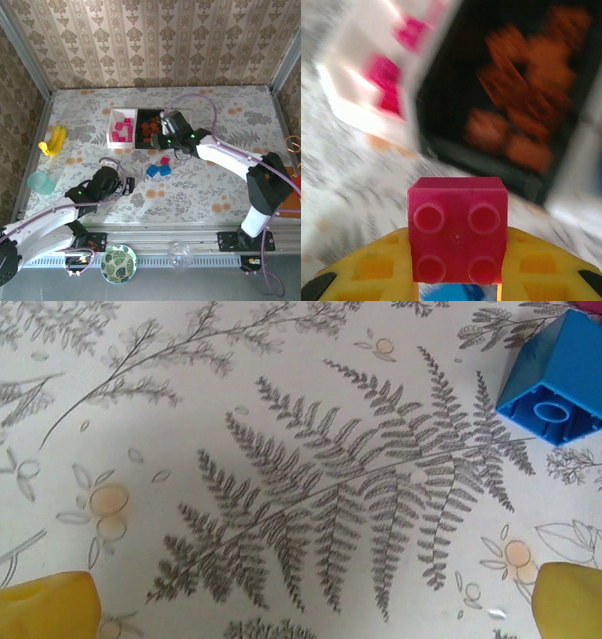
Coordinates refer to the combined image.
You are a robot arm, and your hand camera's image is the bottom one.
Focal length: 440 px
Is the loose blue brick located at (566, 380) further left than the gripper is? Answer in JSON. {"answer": false}
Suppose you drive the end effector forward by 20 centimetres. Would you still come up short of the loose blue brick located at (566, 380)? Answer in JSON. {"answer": false}
